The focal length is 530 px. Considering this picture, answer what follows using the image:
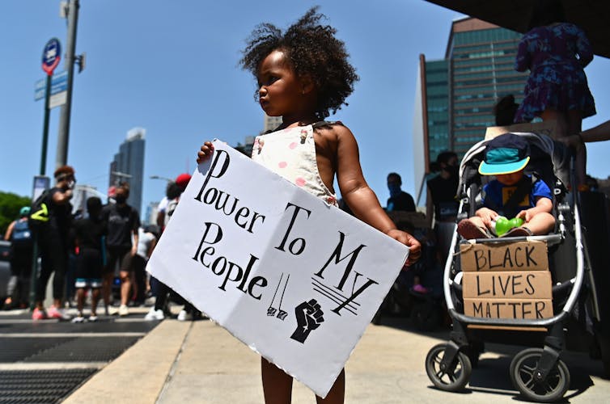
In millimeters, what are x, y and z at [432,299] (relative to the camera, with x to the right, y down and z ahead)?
(1280, 979, 5312)

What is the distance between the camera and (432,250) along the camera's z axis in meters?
5.77

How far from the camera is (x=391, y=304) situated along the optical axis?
22.8 ft

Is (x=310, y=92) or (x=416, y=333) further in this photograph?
(x=416, y=333)

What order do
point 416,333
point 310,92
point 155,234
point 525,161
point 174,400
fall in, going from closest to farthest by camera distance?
point 310,92 < point 174,400 < point 525,161 < point 416,333 < point 155,234

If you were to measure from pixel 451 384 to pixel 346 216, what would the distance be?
5.64 feet

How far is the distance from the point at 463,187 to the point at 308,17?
1.77m

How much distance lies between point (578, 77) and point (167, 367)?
11.8 feet

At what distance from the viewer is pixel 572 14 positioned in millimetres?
6246

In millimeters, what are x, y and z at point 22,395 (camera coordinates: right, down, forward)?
(-1487, 1019, 2781)

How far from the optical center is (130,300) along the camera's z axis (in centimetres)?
1096

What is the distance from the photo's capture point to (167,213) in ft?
17.6

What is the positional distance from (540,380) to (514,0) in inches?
195

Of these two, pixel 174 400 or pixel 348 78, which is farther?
pixel 174 400

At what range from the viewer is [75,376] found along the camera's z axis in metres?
3.23

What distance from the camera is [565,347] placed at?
2732mm

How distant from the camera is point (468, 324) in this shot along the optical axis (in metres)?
2.96

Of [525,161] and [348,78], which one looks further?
[525,161]

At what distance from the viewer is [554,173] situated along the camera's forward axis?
312 cm

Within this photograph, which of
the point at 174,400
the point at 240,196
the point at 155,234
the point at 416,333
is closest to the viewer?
the point at 240,196

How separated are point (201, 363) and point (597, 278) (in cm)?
255

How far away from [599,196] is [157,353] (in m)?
3.26

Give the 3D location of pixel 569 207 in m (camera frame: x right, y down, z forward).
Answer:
(1.53, 0.03, 3.04)
